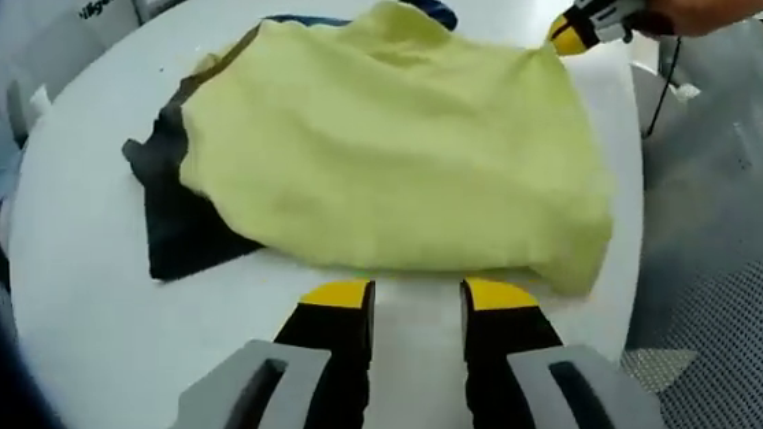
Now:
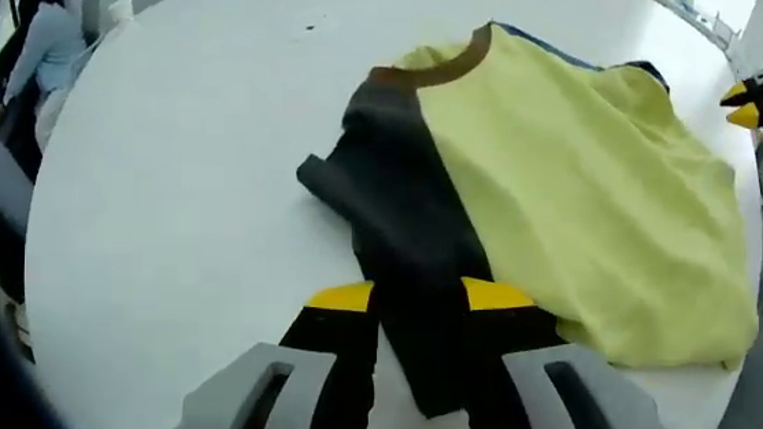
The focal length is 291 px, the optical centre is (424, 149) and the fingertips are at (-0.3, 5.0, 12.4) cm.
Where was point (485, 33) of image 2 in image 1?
[256, 29]
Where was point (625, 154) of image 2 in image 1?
[363, 86]
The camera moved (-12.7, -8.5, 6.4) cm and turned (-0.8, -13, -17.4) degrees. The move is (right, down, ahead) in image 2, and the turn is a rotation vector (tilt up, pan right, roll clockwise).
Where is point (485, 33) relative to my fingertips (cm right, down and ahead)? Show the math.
Same point in image 1: (256, 29)
Lens distortion: too large to triangulate
Estimated depth ≈ 26.4 cm
Right of the camera ≈ 6.0 cm
Down from the camera ≈ -11.3 cm
Offset = (right, down, depth) - fingertips = (6.0, -11.3, 26.4) - (-0.3, 5.0, 12.4) = (6.3, -16.3, 14.0) cm
Between the fingers? no
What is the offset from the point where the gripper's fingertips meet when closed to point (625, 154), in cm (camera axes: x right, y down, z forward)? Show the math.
Same point in image 1: (363, 86)
Lens distortion: too large to triangulate
Estimated depth ≈ 17.9 cm
Right of the camera ≈ 14.9 cm
Down from the camera ≈ 0.3 cm
Offset = (right, down, depth) - fingertips = (14.9, 0.3, 17.9) - (-0.3, 5.0, 12.4) = (15.2, -4.7, 5.5) cm
Between the fingers? no
